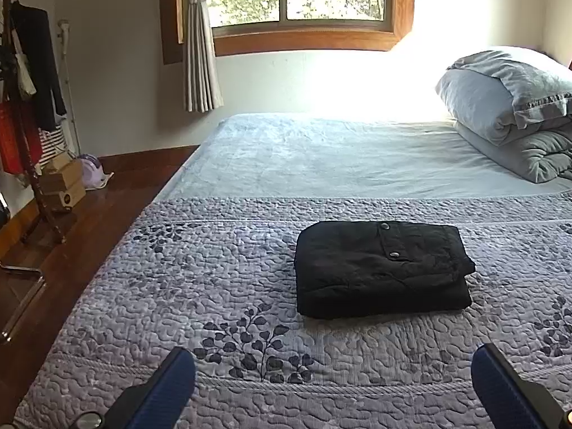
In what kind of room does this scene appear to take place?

The scene appears to take place in a bedroom.

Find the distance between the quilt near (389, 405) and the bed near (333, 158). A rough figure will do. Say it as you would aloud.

ninety-nine centimetres

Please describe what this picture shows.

The picture shows a folded black garment lying on a patterned bed cover, with bedding piled at the right, a window behind, and clothes hanging on a rack at the left.

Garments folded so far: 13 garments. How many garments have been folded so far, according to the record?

According to the record, 13 garments have been folded so far.

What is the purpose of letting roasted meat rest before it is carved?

Resting allows the juices to settle within the meat, so that less is lost when it is carved.

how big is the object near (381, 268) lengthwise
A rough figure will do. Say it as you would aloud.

thirty-four centimetres

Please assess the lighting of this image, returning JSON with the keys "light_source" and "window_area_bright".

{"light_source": "daylight from the window", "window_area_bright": true}

